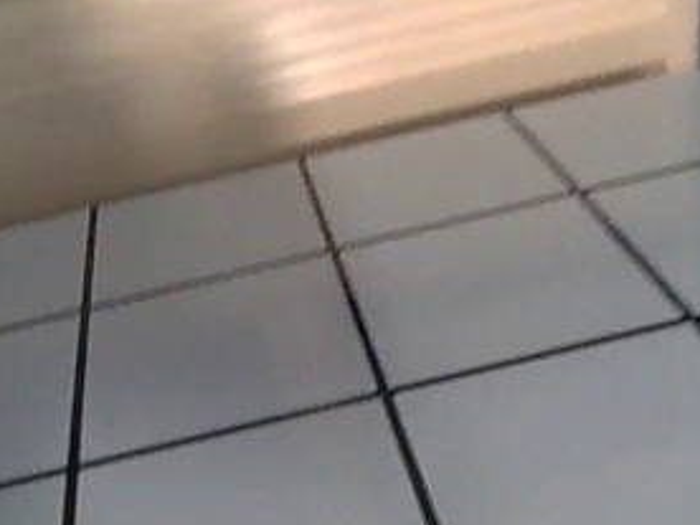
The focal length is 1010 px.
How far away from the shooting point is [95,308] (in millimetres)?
391

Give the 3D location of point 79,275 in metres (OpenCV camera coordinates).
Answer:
(-0.113, 0.006, 0.416)

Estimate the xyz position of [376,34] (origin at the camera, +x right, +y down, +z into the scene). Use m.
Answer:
(0.013, -0.110, 0.507)

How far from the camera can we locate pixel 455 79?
0.52 meters

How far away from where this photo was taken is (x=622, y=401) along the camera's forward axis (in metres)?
0.29

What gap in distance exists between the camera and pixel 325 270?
0.39 m

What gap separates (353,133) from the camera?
0.53 metres

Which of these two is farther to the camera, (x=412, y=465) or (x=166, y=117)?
(x=166, y=117)

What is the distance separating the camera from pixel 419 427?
0.29 meters

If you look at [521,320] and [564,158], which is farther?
[564,158]

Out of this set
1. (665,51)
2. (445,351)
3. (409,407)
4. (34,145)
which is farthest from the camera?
(665,51)

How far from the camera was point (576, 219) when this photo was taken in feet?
1.27

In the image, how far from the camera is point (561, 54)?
528 mm

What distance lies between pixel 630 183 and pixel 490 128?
0.293 ft

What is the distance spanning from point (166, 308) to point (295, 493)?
127 millimetres

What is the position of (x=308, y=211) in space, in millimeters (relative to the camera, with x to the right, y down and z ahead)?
(-18, -20, 430)

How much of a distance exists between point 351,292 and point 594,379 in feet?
0.34

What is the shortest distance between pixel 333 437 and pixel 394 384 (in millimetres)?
30

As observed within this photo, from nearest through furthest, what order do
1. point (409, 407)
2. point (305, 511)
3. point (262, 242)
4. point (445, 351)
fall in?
1. point (305, 511)
2. point (409, 407)
3. point (445, 351)
4. point (262, 242)

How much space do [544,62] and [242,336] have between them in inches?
10.03

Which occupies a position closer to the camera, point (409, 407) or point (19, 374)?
point (409, 407)

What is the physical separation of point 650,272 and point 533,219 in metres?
0.06

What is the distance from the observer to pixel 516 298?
346 millimetres
